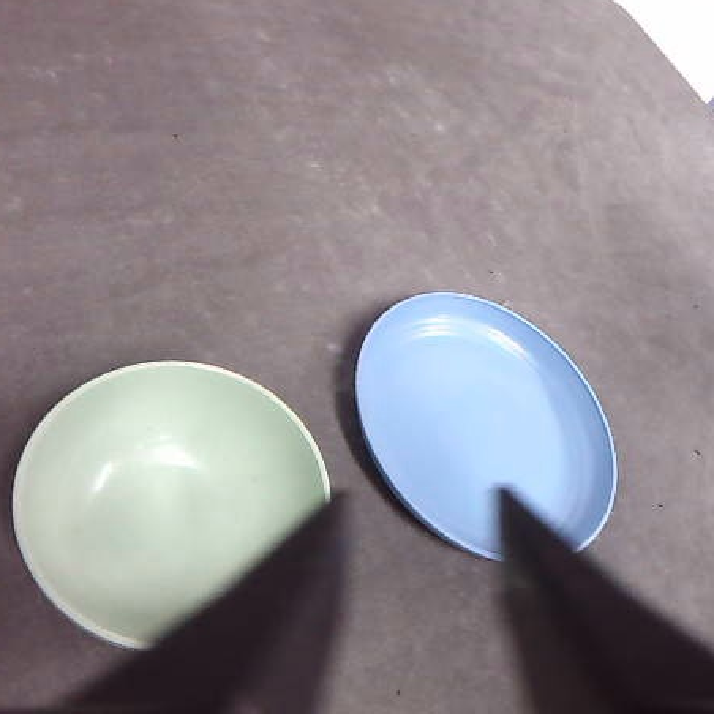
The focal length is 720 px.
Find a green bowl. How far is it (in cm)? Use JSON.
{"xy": [168, 473], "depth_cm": 37.9}
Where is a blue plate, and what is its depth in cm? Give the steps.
Pixel: (473, 405)
Edges: (377, 321), (593, 537)
Size in the image = √((593 - 377)² + (537 - 321)²) = 305 px
True size ≈ 19.8 cm
Depth = focal length × true size / size in the image = 720 × 19.8 / 305 = 46.7 cm
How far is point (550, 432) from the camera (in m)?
0.517
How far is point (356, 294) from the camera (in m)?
0.517
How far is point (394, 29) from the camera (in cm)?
76.0
